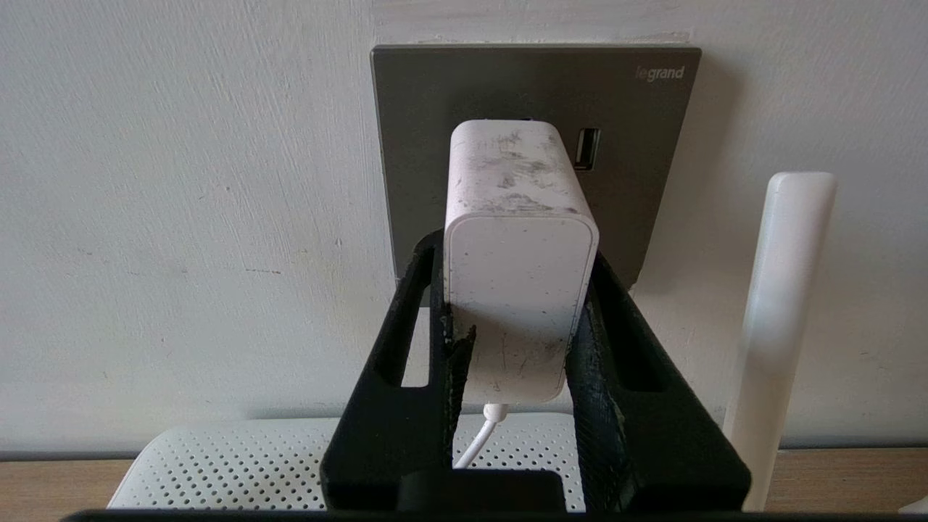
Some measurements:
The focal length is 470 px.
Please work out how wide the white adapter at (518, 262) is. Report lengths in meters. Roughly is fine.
Close to 0.03 m.
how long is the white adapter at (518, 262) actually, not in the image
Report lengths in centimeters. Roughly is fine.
Roughly 7 cm at its longest.
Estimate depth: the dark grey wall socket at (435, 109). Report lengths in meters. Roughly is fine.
Close to 0.13 m.
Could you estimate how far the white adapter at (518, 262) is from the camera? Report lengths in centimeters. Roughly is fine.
Approximately 9 cm.
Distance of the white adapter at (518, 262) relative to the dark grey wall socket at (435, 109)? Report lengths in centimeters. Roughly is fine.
6 cm or so.
